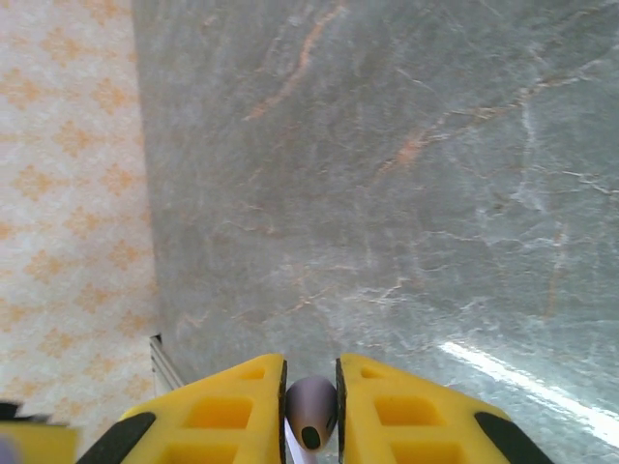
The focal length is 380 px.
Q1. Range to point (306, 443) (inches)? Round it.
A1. 3 inches

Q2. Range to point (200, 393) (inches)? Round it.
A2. 3 inches

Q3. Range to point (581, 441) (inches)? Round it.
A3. 6 inches

